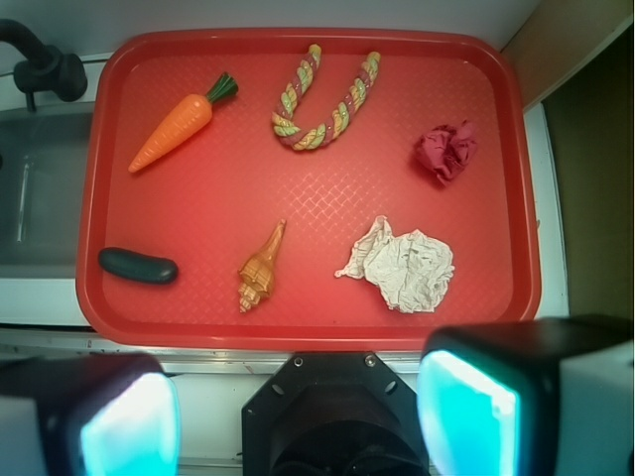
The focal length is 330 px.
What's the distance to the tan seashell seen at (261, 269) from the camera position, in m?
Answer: The depth is 0.263 meters.
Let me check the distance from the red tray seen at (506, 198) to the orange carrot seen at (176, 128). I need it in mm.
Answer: ~307 millimeters
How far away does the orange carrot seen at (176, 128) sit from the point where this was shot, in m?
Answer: 0.284 meters or so.
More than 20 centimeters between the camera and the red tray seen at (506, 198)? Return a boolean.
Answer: true
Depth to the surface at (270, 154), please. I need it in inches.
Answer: The surface at (270, 154) sits about 11.7 inches away.
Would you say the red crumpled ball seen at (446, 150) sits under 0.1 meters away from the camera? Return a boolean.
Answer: false
